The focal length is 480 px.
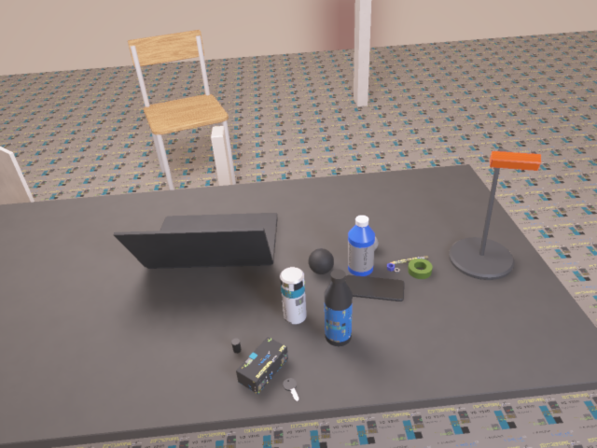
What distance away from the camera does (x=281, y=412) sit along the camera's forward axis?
3.027 feet

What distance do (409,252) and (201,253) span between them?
1.809 ft

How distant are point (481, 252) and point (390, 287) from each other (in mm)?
269

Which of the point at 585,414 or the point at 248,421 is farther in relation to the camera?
the point at 585,414

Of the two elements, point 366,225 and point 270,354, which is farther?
point 366,225

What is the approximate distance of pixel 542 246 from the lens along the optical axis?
2380 mm

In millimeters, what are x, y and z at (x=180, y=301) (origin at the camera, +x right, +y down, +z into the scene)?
(-292, 191, 1183)

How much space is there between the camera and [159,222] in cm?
146.3

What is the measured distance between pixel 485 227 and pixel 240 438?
108.3cm

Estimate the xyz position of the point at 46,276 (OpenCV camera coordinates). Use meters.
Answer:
(-0.678, 0.142, 1.283)

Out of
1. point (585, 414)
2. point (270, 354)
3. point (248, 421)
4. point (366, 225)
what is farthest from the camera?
point (585, 414)

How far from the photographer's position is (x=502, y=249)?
1.25m

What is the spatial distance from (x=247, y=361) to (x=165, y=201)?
761 millimetres

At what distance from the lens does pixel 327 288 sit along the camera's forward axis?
3.217 feet

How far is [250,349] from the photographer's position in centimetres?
104.9

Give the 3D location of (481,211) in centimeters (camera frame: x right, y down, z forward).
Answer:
(54.8, -3.8, 142.7)

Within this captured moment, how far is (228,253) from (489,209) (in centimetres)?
65.9

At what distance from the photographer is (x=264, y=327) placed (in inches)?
43.31

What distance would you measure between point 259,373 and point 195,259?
0.40 meters

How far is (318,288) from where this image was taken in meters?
1.19

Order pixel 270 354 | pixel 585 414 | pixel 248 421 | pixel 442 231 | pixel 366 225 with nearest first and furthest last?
1. pixel 248 421
2. pixel 270 354
3. pixel 366 225
4. pixel 442 231
5. pixel 585 414

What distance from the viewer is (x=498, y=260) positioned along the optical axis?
121.8 centimetres

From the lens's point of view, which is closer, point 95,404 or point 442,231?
point 95,404
